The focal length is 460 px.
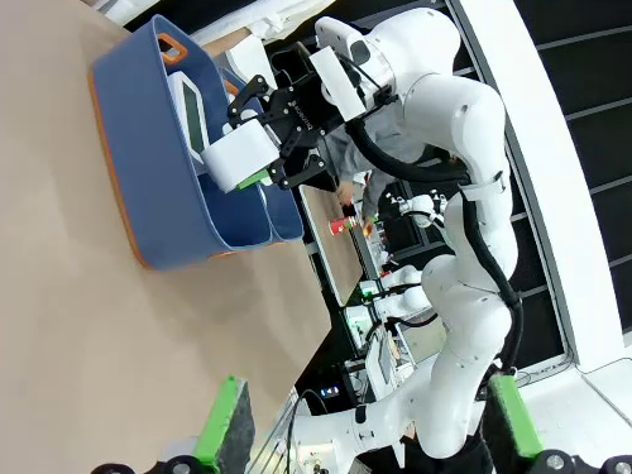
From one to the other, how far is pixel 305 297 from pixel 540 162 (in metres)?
3.71

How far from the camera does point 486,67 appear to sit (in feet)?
13.22

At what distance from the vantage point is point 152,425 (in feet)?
1.20

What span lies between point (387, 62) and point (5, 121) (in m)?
0.41

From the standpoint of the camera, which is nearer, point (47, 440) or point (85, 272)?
point (47, 440)

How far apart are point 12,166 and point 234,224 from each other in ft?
1.11

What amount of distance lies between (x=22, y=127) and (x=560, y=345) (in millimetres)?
4884

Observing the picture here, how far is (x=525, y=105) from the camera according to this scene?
3.93 metres

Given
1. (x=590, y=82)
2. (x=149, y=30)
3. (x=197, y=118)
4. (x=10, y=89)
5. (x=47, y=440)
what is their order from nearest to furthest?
(x=47, y=440) < (x=10, y=89) < (x=149, y=30) < (x=197, y=118) < (x=590, y=82)

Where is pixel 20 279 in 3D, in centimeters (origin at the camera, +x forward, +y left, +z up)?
(28.4, 21.5, -2.8)

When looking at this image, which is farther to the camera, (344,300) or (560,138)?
(560,138)

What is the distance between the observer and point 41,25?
14.79 inches

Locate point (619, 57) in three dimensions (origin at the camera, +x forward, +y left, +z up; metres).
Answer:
(3.700, -3.048, 1.899)

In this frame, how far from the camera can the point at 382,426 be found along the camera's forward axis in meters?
0.96

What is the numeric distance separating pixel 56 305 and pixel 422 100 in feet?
1.47

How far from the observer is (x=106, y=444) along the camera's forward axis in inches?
11.92

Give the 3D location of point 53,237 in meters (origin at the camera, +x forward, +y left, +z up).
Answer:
(0.334, 0.215, 0.003)

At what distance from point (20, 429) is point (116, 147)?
11.79 inches

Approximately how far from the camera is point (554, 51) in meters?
3.84

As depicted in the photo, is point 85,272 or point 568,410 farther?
point 568,410

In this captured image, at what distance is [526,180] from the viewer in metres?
4.06

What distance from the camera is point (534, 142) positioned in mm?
3929

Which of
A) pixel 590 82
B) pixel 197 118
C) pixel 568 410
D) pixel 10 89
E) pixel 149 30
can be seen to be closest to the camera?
pixel 10 89
